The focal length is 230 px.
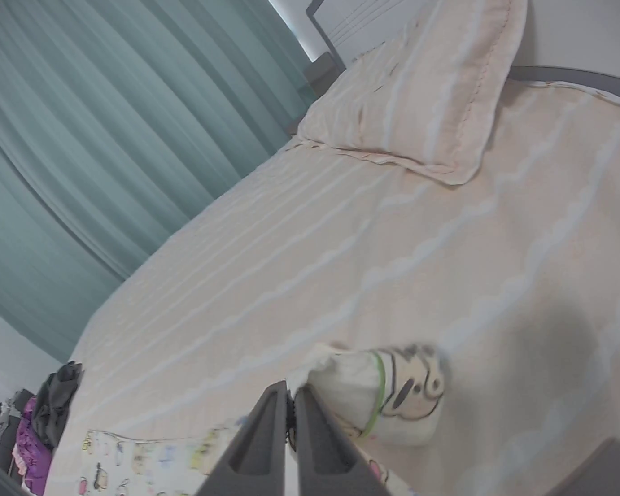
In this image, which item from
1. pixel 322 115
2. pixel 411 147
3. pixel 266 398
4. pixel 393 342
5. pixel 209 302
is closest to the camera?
pixel 266 398

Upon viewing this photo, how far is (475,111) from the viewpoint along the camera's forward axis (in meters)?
0.245

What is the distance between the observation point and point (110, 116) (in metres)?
0.897

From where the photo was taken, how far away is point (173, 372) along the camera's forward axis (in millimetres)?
248

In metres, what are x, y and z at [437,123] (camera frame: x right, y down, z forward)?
(0.160, -0.155, 0.255)

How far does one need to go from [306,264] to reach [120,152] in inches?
55.10

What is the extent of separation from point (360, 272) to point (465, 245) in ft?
0.307

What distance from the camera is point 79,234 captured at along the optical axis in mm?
1069

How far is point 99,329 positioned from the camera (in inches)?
27.10

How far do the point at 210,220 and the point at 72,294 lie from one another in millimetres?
1515

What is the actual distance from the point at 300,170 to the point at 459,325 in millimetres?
502

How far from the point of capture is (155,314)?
0.430 m

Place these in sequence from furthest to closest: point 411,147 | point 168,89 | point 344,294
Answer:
point 168,89, point 411,147, point 344,294

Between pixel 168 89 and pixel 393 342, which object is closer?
pixel 393 342

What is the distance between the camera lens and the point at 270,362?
18.9 cm

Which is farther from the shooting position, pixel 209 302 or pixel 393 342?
pixel 209 302

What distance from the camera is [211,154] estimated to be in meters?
1.190

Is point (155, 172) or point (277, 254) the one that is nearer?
point (277, 254)

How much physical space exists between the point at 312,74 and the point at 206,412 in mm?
1463

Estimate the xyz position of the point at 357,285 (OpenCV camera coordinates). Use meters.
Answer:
(0.042, 0.033, 0.204)

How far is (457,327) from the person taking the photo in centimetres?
13.2

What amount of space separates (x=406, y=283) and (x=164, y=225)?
1455 millimetres

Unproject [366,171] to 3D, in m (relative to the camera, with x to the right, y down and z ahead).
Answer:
(0.090, -0.120, 0.356)
